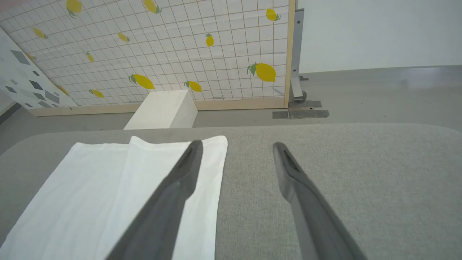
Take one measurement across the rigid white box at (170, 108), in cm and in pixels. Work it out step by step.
True size ≈ 28.3 cm
Edge pixels: (136, 110), (196, 108)
Apparent size = sqrt((196 - 136)^2 + (110 - 108)^2) = 60 px
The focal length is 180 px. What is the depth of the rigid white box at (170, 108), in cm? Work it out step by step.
Distance from the camera = focal length * true size / apparent size = 180 * 28.3 / 60 = 84.9 cm
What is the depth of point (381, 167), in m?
0.24
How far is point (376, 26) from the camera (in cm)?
72.1
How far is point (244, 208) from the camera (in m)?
0.23
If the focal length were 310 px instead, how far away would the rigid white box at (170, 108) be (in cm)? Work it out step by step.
Distance from the camera = focal length * true size / apparent size = 310 * 28.3 / 60 = 146.2 cm
